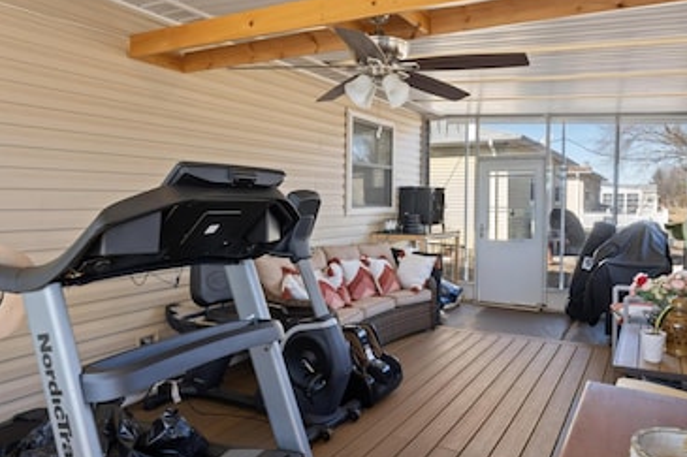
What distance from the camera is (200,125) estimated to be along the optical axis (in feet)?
15.5

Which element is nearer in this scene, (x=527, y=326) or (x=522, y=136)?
(x=527, y=326)

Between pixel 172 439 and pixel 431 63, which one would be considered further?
pixel 431 63

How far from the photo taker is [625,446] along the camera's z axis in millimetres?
1495

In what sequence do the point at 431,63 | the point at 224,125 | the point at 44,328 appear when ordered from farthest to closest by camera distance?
the point at 224,125 > the point at 431,63 > the point at 44,328

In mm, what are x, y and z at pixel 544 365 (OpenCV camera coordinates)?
(1930, 1286, 4885)

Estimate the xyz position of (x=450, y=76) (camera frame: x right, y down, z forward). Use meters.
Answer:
(1.22, -1.72, 5.63)

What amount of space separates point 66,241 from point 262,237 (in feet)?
6.97

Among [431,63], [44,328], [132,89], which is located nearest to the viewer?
[44,328]

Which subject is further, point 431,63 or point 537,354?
point 537,354

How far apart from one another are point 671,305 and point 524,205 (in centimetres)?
463

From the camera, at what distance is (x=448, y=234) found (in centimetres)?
783

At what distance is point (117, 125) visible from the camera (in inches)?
160

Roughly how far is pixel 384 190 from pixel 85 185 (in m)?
4.55

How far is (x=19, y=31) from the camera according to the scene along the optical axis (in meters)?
3.42

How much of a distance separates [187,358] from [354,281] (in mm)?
3640

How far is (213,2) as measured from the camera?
152 inches

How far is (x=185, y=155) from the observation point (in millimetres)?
4612

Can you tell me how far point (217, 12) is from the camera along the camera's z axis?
160 inches

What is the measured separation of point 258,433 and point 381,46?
8.71 ft

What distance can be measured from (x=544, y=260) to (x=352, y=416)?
4933mm

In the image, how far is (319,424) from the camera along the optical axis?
3.58 metres

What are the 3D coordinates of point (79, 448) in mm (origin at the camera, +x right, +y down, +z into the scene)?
(-850, 711, 1855)
